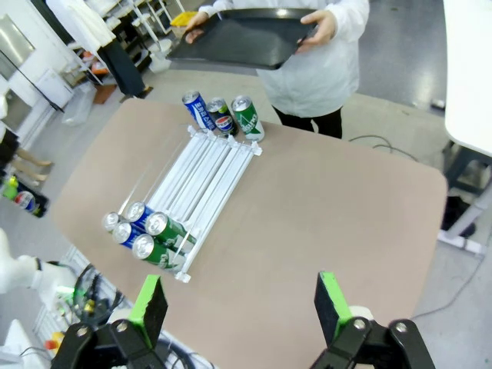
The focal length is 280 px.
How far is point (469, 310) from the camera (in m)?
1.037
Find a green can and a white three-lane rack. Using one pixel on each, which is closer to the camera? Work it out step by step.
Green can: at (243, 108), depth ≈ 63.1 cm
White three-lane rack: at (192, 194), depth ≈ 71.4 cm
Compare the depths: 63.1 < 71.4
Closer to the camera: green can
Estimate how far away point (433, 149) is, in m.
1.472
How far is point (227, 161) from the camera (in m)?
0.726
